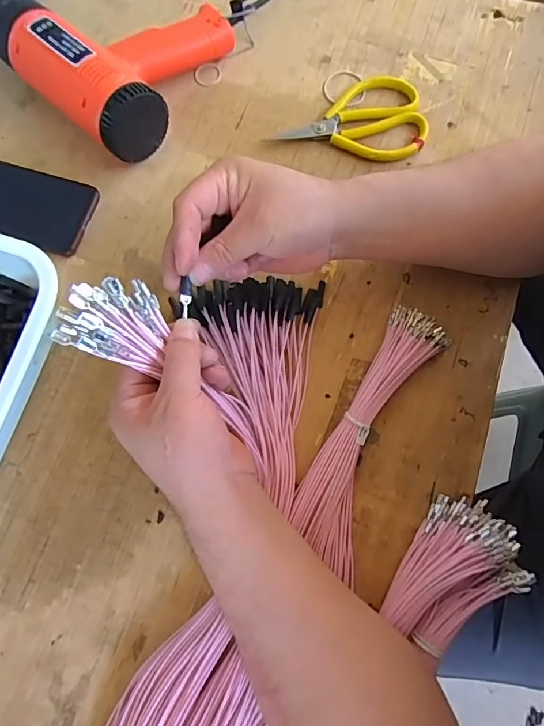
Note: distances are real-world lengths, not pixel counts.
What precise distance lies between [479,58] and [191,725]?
2.224 ft

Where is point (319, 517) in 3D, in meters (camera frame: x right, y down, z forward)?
(0.039, 0.123, 0.358)

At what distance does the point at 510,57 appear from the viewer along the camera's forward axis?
1.580 ft

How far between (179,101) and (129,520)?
428 millimetres

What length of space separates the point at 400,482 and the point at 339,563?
0.274 feet

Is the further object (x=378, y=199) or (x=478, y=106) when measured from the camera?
(x=478, y=106)

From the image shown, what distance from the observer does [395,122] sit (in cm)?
46.0

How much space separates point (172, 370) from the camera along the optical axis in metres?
0.294

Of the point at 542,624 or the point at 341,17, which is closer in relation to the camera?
the point at 542,624

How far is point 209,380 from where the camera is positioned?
1.091ft

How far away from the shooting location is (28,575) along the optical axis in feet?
1.234

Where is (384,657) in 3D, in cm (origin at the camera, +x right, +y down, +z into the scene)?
(7.4, 19.1, 29.0)

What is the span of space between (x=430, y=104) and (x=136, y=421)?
443 mm

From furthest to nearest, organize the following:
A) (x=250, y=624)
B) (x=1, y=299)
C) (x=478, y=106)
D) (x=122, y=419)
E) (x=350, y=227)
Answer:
(x=478, y=106) > (x=1, y=299) > (x=350, y=227) > (x=122, y=419) > (x=250, y=624)

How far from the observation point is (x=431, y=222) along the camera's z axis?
0.357 m

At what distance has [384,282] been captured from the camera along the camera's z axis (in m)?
0.429

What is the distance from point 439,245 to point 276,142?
8.17 inches

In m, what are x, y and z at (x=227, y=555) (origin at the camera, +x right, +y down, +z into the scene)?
(-0.027, 0.119, 0.281)

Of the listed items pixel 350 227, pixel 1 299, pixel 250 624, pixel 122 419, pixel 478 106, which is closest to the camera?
pixel 250 624

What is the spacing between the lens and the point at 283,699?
0.268 m

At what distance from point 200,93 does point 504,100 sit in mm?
325

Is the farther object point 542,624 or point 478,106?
point 478,106

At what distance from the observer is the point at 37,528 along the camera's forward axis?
0.386 m
